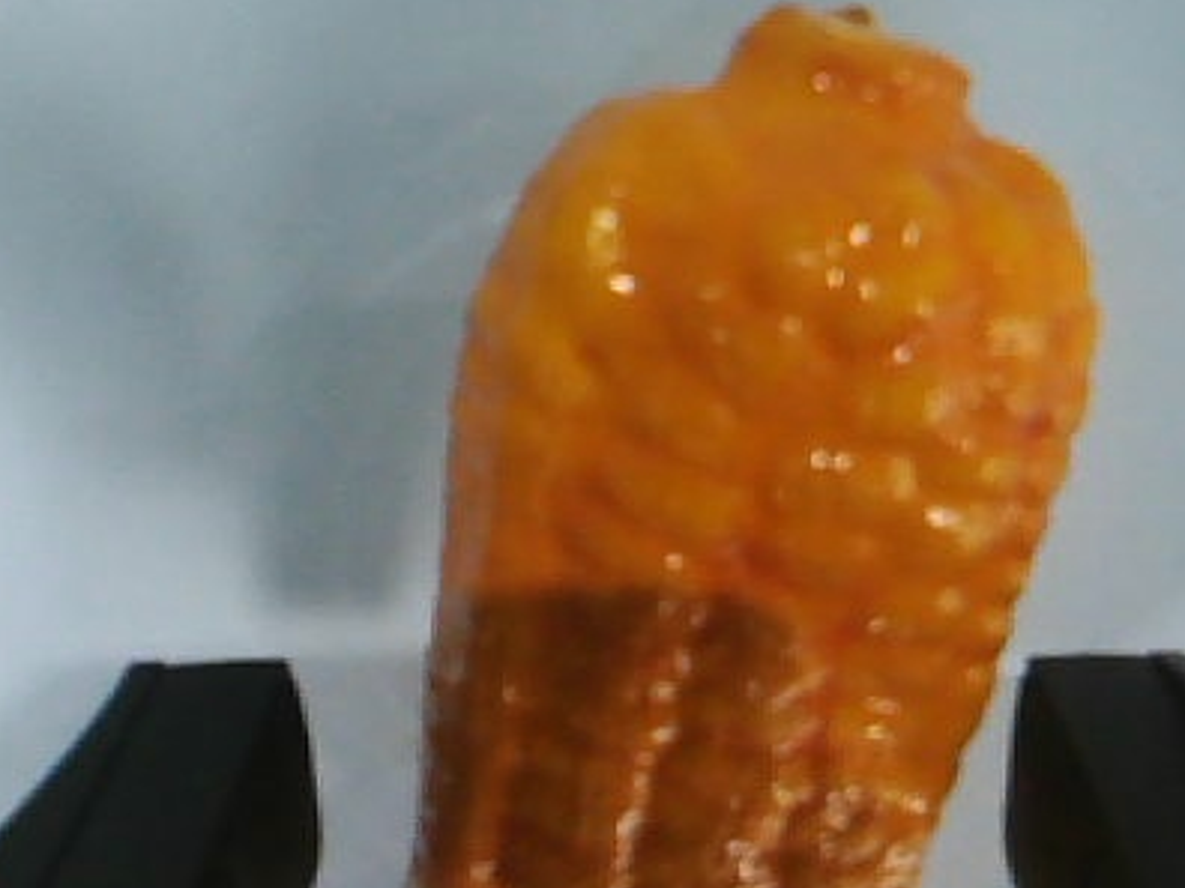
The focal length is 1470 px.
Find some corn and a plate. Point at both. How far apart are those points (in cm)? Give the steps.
Corn: pixel (770, 396), depth ~ 9.4 cm
Plate: pixel (139, 49), depth ~ 13.3 cm
Offset across the image ~ 6.1 cm
Depth offset = 13.3 - 9.4 = 3.9 cm
Distance = sqrt(offset across the image**2 + depth offset**2) = sqrt(6.1**2 + 3.9**2) = 7.2 cm
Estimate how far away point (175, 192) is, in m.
0.14
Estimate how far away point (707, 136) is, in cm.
9.7
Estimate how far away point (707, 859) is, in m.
0.10
